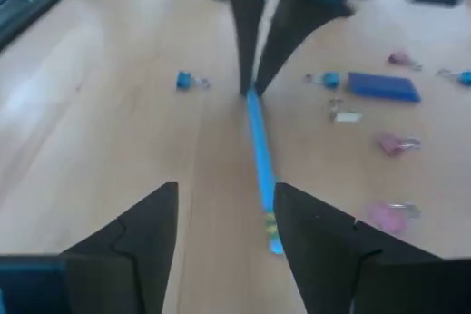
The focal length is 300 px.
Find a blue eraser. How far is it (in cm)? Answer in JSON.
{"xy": [377, 86], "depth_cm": 21.6}
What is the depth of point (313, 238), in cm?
7.7
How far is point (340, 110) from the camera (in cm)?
20.4
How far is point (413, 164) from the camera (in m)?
0.170
